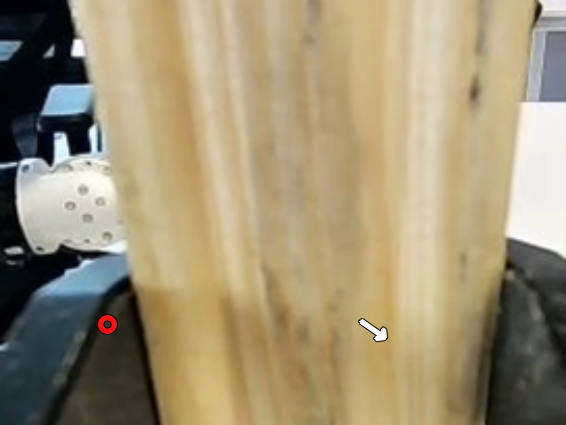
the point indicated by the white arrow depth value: 7.6 centimeters.
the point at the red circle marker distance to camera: 7.3 centimeters.
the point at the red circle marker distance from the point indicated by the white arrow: 3.1 centimeters.
